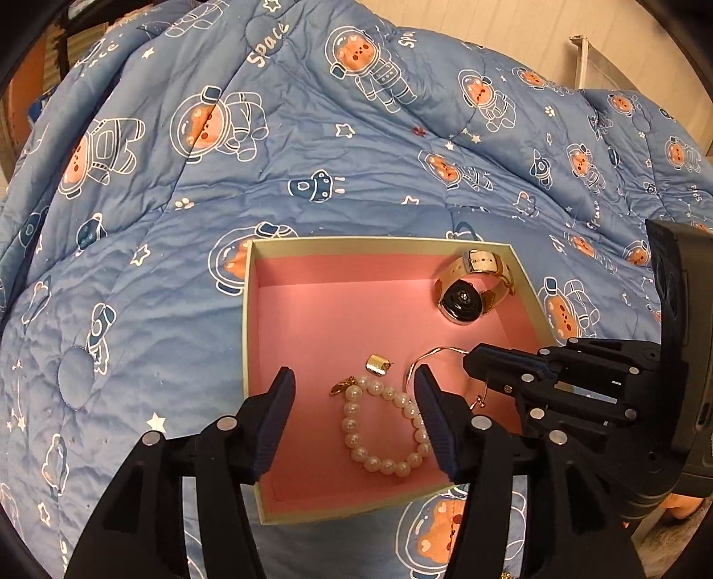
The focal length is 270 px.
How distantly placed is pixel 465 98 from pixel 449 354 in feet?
1.12

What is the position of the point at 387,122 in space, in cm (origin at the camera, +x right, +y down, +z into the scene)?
(4.2, -23.1, 30.1)

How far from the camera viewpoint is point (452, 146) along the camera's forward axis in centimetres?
33.4

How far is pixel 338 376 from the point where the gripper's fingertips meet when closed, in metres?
0.04

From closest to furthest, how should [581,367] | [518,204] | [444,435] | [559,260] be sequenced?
1. [444,435]
2. [581,367]
3. [559,260]
4. [518,204]

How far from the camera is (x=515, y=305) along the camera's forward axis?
0.19 metres

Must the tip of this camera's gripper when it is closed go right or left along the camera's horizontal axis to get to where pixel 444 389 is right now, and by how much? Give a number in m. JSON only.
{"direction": "right", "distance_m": 0.061}

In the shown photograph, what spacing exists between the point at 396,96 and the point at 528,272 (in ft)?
0.87

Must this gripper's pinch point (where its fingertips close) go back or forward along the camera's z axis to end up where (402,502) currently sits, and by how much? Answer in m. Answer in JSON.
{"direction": "back", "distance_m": 0.038}

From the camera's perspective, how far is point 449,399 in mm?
87

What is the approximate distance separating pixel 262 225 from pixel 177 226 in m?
0.08

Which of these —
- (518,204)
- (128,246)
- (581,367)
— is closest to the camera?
(581,367)

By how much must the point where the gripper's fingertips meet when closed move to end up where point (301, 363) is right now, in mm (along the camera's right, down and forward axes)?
(-34, 5, 35)

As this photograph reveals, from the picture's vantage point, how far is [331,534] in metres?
0.11

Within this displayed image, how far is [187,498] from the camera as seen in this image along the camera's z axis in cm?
10.4

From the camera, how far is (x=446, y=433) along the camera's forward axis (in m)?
0.07

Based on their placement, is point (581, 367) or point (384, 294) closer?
point (581, 367)

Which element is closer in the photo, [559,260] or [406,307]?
[406,307]

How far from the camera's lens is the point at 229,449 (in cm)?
6.7

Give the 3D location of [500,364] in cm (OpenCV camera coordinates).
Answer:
(8.3, 3.7, 13.8)

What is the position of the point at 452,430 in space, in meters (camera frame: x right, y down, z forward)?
(0.029, 0.039, 0.072)

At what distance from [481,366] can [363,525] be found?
119 millimetres

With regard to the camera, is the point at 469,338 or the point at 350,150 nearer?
the point at 469,338

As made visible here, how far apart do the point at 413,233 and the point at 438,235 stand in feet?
0.08

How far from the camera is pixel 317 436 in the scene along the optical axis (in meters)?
0.14

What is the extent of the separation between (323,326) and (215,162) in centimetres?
19.8

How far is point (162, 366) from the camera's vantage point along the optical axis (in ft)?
0.47
